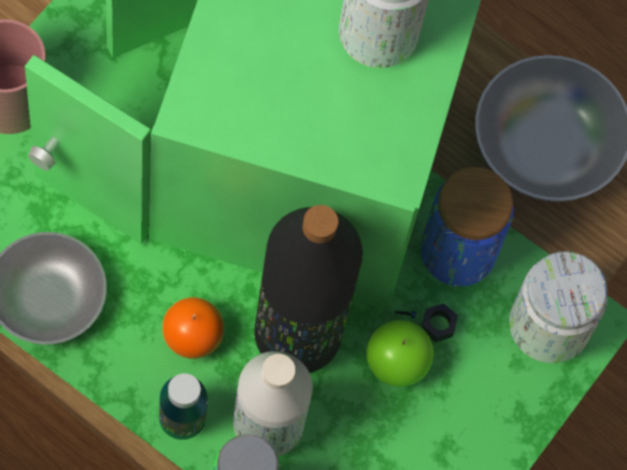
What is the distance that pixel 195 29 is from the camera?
87.87 inches

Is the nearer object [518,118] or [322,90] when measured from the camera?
[322,90]

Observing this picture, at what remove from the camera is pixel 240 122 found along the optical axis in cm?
220.2

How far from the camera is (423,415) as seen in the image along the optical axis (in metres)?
2.400

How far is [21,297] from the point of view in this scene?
2410 mm

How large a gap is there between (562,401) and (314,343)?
0.273 metres

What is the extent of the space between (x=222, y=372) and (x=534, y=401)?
12.23 inches

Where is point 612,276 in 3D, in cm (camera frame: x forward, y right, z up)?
(247.2, 30.4, -4.2)

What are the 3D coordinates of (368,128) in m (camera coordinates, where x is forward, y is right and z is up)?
(2.209, 0.050, 0.097)

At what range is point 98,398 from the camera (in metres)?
2.383

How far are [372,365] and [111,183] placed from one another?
31.1cm

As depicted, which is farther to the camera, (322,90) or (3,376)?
(3,376)

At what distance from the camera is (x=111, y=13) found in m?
2.414

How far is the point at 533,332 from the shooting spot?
93.16 inches

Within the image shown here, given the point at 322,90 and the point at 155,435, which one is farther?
the point at 155,435

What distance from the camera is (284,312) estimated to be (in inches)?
88.59

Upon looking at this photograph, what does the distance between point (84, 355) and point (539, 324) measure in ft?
1.470

